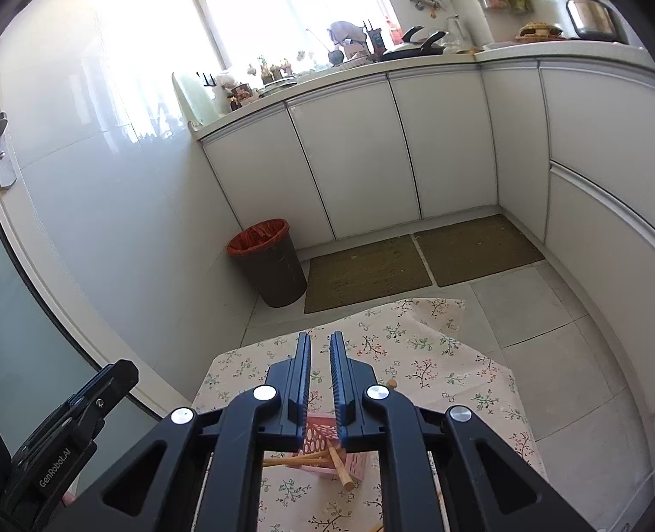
Pixel <252, 422> closer than the holder @ <320, 436>? Answer yes or no. Answer: yes
Camera distance of pixel <251, 69>? Answer: about 123.0 centimetres
Give the depth of pixel <169, 372> relative to the camera. Answer: about 59.0 centimetres
What's the camera's distance to pixel <439, 182>? Answer: about 103.5 centimetres
Find the distance between pixel <496, 417> and the camera. Answer: about 28.1 centimetres
Give me the range from the camera to pixel <276, 62>. Answer: about 122.9 centimetres
Camera distance of pixel <203, 250>? Answer: about 88.3 centimetres
